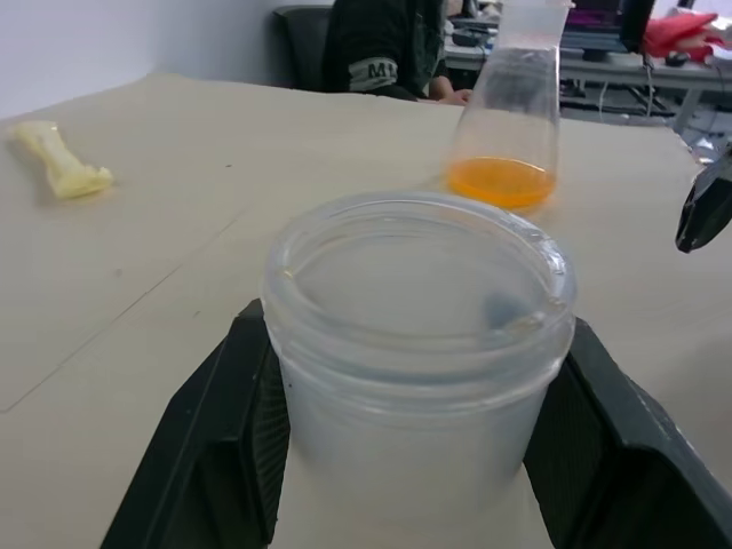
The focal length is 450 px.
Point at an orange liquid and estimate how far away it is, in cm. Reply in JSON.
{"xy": [509, 183], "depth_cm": 33.5}
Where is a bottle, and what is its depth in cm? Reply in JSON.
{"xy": [504, 102], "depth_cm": 32.5}
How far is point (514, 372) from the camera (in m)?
0.061
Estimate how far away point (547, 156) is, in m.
0.335
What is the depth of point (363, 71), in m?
0.885
